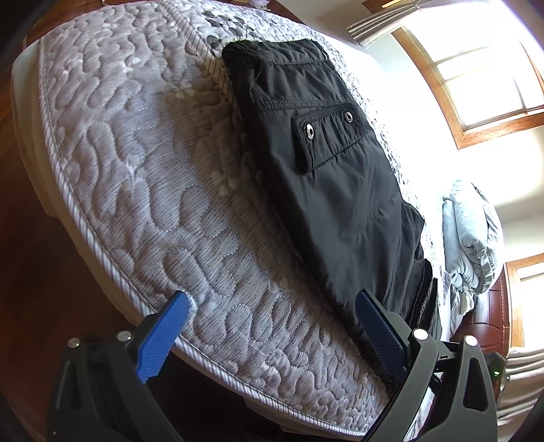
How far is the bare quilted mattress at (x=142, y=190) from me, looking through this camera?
11.8 cm
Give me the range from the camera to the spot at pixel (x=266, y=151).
13.4 cm
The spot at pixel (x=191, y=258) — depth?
13.5 cm
